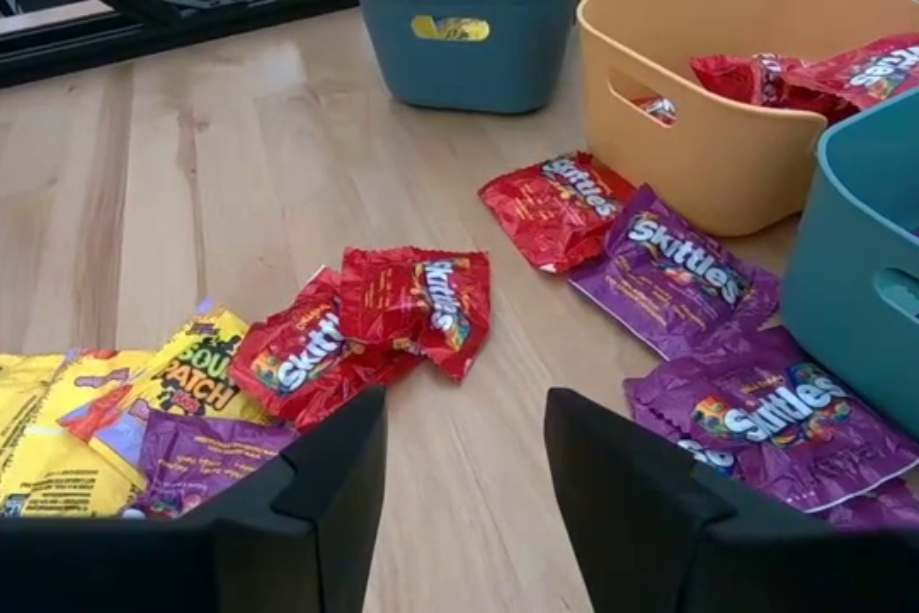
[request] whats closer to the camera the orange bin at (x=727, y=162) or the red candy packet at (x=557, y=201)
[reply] The orange bin is the nearer one.
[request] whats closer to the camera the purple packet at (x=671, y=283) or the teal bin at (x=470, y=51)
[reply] The purple packet is the nearer one.
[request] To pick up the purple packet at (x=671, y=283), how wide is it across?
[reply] Around 0.072 m, I'd say.
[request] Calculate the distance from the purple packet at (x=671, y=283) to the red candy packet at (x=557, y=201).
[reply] I get 0.075 m.
